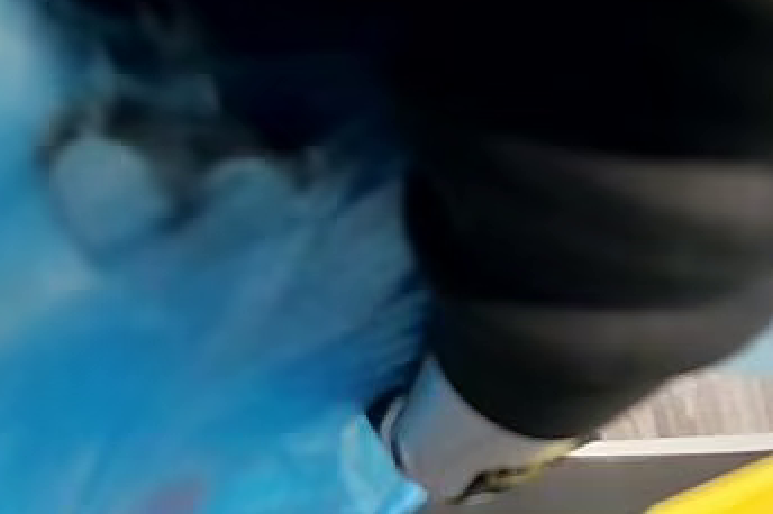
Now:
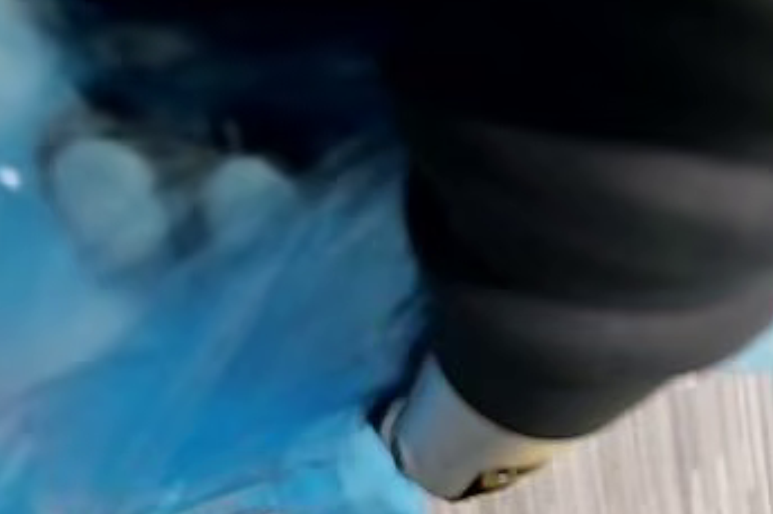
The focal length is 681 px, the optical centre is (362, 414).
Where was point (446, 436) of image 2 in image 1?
on the gripper
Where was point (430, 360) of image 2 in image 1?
on the gripper
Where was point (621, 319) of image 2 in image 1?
on the gripper
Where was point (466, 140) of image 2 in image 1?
on the gripper
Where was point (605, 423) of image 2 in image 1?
on the gripper
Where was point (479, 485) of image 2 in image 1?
on the gripper
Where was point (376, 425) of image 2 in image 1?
on the gripper
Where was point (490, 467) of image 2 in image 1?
on the gripper
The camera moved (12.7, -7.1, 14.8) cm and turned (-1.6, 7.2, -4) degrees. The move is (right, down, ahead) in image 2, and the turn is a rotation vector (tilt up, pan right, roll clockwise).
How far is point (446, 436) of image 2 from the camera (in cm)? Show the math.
Match in image 1: it moves with the camera, so can't triangulate
Depth by eye ≈ 9.0 cm
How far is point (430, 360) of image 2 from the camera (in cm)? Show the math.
Match in image 1: it moves with the camera, so can't triangulate
Depth by eye ≈ 8.6 cm
